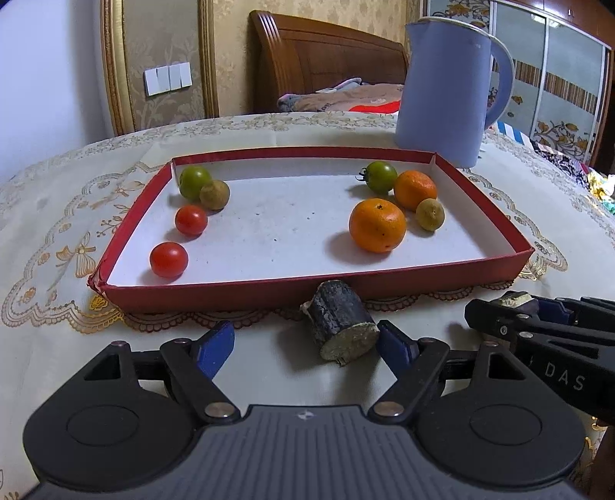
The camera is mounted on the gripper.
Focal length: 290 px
Which way, left or right in the camera's view, would the red cherry tomato at (167, 257) move if kicked on the side turned toward the green tomato at (379, 174)?
Left
When the red cherry tomato at (167, 257) is spotted before the green tomato at (379, 174) during a straight side-to-side glance across the photo, toward which side, right or left, is the glance moving?
Right
If the red cherry tomato at (167, 257) were put where the green tomato at (379, 174) is and the green tomato at (379, 174) where the red cherry tomato at (167, 257) is, would the green tomato at (379, 174) be moving toward the camera?
Yes
By the rule that equal-sized things look smaller with distance, which of two equal-sized objects at these positions would seem largest, the red cherry tomato at (167, 257) or the green tomato at (379, 174)?
The red cherry tomato
